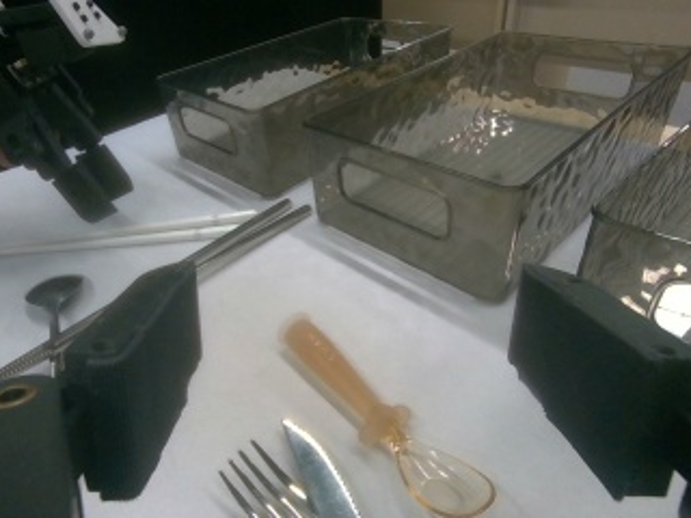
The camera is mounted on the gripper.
**Question:** how much behind the fork at (260,491) is the amber plastic spoon at (342,374)
**Answer:** The amber plastic spoon at (342,374) is 3.3 centimetres farther back.

**Question:** Quick one: depth of the knife at (320,475)?
**Answer:** Looks like 19.4 centimetres.

**Question:** Depth reading at the spot at (42,37)?
**Answer:** Maybe 26.4 centimetres.

